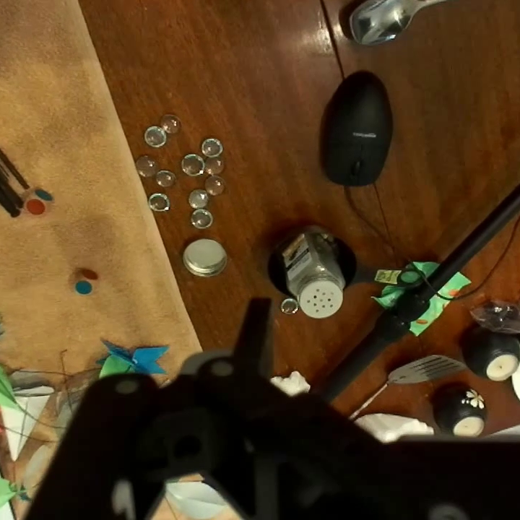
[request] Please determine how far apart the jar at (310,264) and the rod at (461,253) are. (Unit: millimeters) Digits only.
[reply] 174
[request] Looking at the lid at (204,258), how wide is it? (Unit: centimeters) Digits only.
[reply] 4.6
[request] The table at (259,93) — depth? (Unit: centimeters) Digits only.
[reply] 48.4
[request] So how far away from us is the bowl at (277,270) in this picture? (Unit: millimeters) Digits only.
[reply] 543
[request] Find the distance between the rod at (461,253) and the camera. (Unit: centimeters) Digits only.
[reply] 55.9
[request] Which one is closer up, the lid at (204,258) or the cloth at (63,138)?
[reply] cloth
